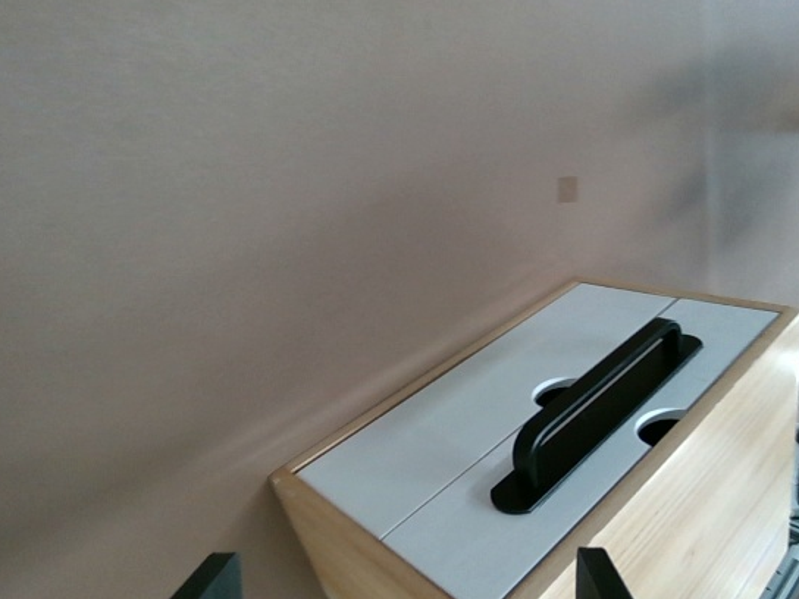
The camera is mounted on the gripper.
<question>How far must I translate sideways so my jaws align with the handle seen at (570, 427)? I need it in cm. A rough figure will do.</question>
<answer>Right 8 cm.</answer>
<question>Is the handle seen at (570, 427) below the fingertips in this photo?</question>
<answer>No.</answer>
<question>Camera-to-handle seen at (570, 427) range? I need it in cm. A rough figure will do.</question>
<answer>Roughly 34 cm.</answer>
